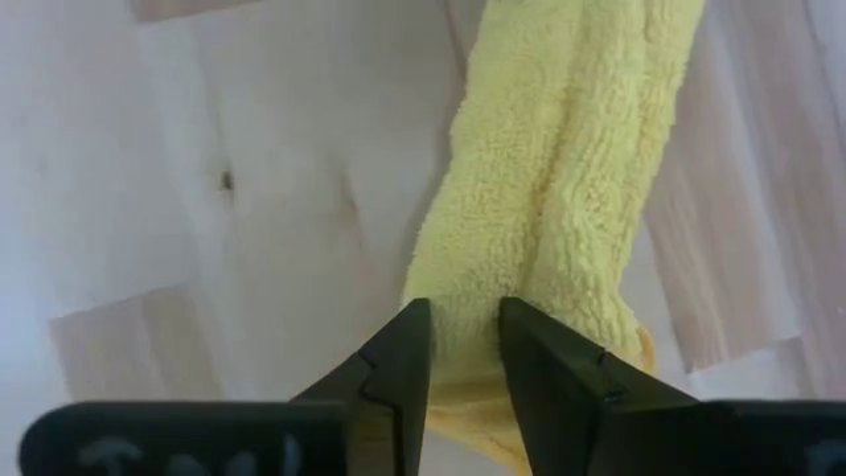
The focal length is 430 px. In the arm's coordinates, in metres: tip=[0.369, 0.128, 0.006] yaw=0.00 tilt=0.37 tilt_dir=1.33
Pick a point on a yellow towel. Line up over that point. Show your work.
Yellow towel: at (562, 124)
Where the gripper would land: (465, 313)
Gap right in the image ≈ 0.025 m
Gap up in the image ≈ 0.047 m
Image right, in the arm's axes = (cos(yaw), sin(yaw)) = (cos(0.00), sin(0.00)) = (1.000, 0.000)
Image up, in the arm's axes = (-sin(yaw), cos(yaw)) = (0.000, 1.000)
Move = gap right × image right + gap up × image up = 0.025 × (1.000, 0.000) + 0.047 × (0.000, 1.000) = (0.025, 0.047) m
Target = tip + move = (0.369, 0.128) + (0.025, 0.047) = (0.394, 0.175) m
Distance to move = √(0.025² + 0.047²) = 0.053 m
Already lined up (within 0.02 m)? 0.053 ≥ 0.02, so no
